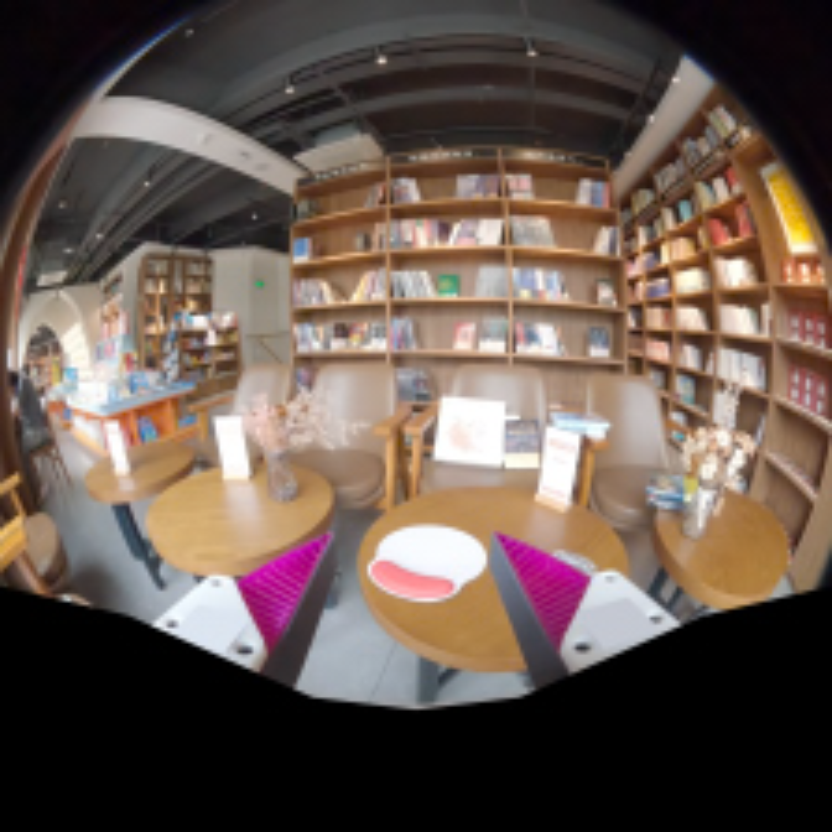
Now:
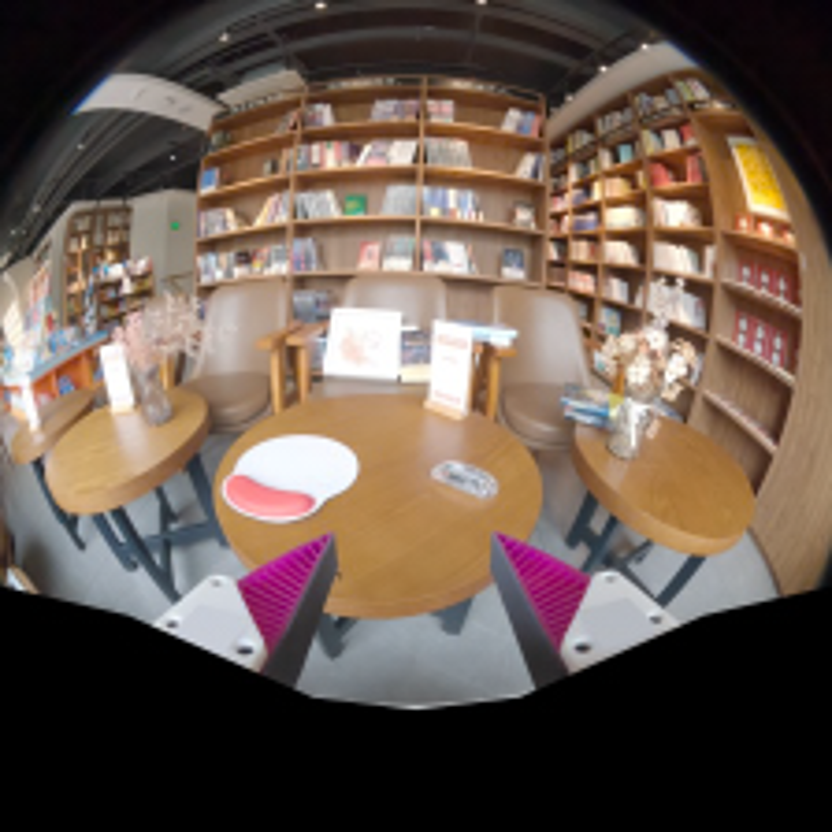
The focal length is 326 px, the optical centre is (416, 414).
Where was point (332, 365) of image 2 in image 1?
[442, 451]
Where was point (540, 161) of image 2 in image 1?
[615, 234]
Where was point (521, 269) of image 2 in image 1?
[606, 347]
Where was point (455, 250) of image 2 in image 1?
[545, 332]
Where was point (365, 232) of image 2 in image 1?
[460, 312]
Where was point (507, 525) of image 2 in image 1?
hidden
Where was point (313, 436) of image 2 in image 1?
[442, 526]
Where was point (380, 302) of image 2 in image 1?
[485, 392]
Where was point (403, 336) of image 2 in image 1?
[506, 425]
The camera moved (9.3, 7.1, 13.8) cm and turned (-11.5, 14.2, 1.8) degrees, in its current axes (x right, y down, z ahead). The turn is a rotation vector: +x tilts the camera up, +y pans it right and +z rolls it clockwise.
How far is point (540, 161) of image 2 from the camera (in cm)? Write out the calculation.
Same point in image 1: (615, 234)
Lens distortion: too large to triangulate
Depth ≈ 161.7 cm
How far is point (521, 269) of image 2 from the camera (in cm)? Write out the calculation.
Same point in image 1: (606, 347)
Lens distortion: too large to triangulate
Depth ≈ 211.2 cm
